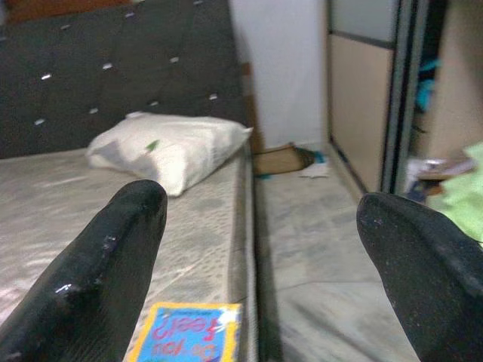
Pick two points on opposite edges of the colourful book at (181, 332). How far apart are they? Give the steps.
Real size ≈ 16.3 cm
Opposite edges: (140, 332), (239, 332)
Size in pixels = 239 − 140 = 99 px
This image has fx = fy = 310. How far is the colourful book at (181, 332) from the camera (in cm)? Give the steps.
Depth = focal length × real size / size in pixels = 310 × 16.3 / 99 = 51.0 cm
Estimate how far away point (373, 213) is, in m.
0.09
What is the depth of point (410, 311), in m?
0.08
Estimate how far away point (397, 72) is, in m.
0.91
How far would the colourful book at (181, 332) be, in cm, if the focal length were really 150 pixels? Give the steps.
Depth = focal length × real size / size in pixels = 150 × 16.3 / 99 = 24.7 cm
